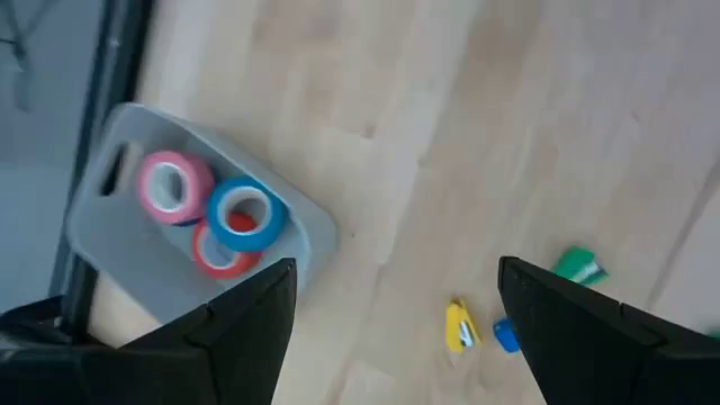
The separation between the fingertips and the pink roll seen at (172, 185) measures 26.3 cm.
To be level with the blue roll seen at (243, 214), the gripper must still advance 21.3 cm.
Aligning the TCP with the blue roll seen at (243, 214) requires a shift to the left.
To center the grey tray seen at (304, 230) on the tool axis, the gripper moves 4.9 cm left and 4.2 cm down.
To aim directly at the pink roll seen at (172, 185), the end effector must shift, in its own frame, down.
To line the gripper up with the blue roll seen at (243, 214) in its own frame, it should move 12.0 cm left and 6.5 cm down.
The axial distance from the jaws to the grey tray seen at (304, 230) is 12.6 cm.
